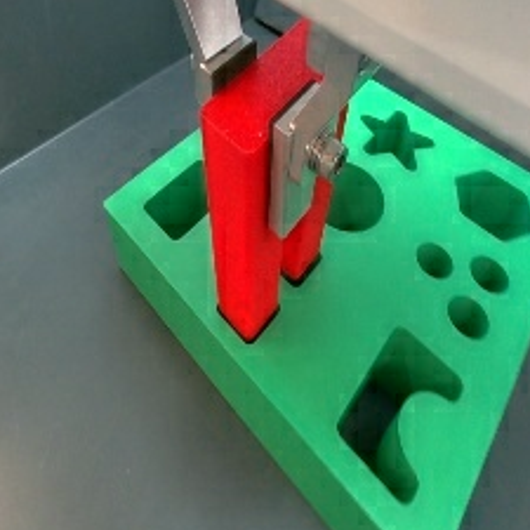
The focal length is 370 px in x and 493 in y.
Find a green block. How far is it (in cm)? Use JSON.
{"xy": [382, 385], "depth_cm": 23.2}
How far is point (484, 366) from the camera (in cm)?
18.9
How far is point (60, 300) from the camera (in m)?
0.264
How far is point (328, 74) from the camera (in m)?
0.105
